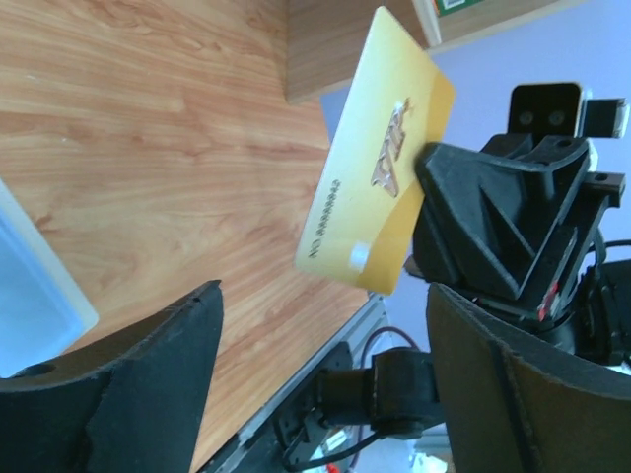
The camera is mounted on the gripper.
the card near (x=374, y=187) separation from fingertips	4.0 centimeters.
